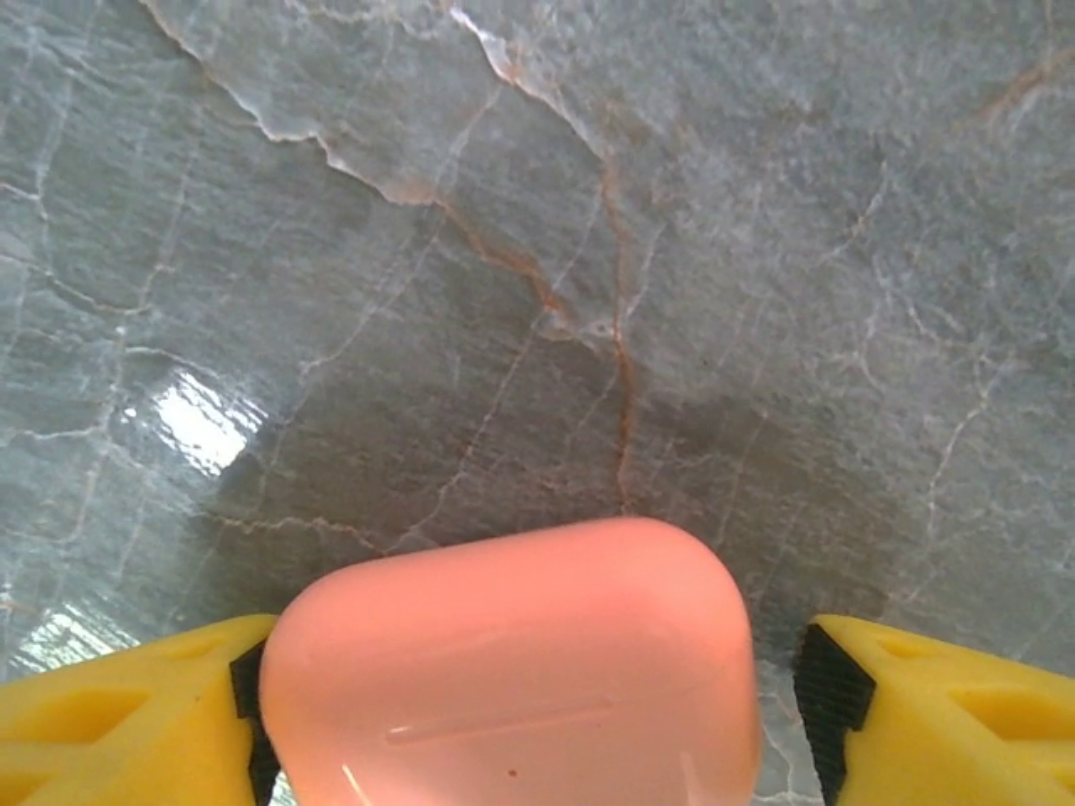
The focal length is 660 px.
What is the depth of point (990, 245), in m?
0.080
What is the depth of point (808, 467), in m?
0.087
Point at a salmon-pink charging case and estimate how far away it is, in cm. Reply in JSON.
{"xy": [568, 664], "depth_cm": 7.1}
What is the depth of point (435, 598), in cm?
7.4
